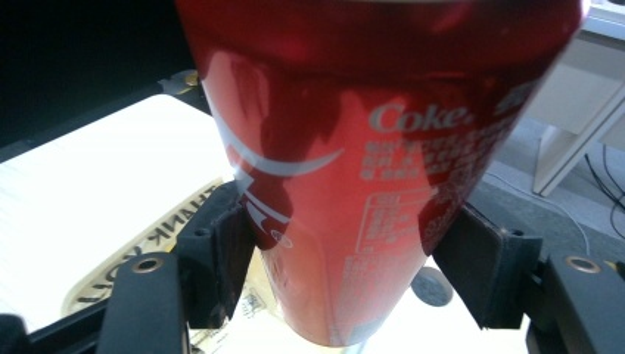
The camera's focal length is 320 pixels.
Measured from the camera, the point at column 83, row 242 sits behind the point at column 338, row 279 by 0.280 m.
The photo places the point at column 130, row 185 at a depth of 0.419 m.
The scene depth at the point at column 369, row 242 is 0.064 m.
